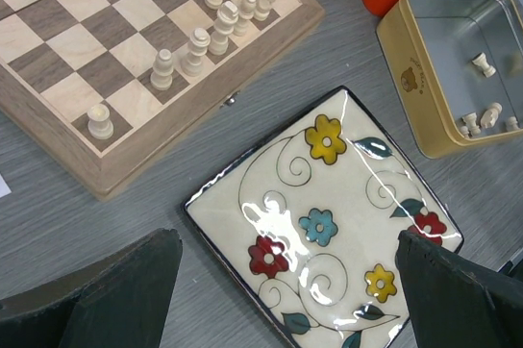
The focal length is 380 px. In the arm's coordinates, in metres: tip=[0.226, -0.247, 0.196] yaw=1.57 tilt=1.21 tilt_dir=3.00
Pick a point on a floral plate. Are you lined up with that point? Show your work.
Floral plate: at (305, 217)
Going straight down, the gripper lands at: (208, 278)
Gap right in the image ~ 0.082 m
Gap up in the image ~ 0.056 m
Image right, in the arm's axes = (cos(yaw), sin(yaw)) = (cos(1.57), sin(1.57)) = (0.001, 1.000)
Image up, in the arm's axes = (-sin(yaw), cos(yaw)) = (-1.000, 0.001)
Move = gap right * image right + gap up * image up = 0.082 * (0.001, 1.000) + 0.056 * (-1.000, 0.001) = (-0.056, 0.082) m
Goal = tip + move = (0.226, -0.247) + (-0.056, 0.082) = (0.170, -0.165) m
Distance to move = sqrt((-0.056)**2 + 0.082**2) = 0.099 m
Lined up (within 0.02 m)? 0.099 >= 0.02, so no
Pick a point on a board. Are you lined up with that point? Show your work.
Board: at (80, 28)
Going straight down, the gripper lands at: (208, 278)
Gap right in the image ~ -0.118 m
Gap up in the image ~ 0.184 m
Image right, in the arm's axes = (cos(yaw), sin(yaw)) = (cos(1.57), sin(1.57)) = (0.001, 1.000)
Image up, in the arm's axes = (-sin(yaw), cos(yaw)) = (-1.000, 0.001)
Move = gap right * image right + gap up * image up = -0.118 * (0.001, 1.000) + 0.184 * (-1.000, 0.001) = (-0.184, -0.118) m
Goal = tip + move = (0.226, -0.247) + (-0.184, -0.118) = (0.042, -0.365) m
Distance to move = sqrt((-0.184)**2 + (-0.118)**2) = 0.219 m
Lined up (within 0.02 m)? 0.219 >= 0.02, so no
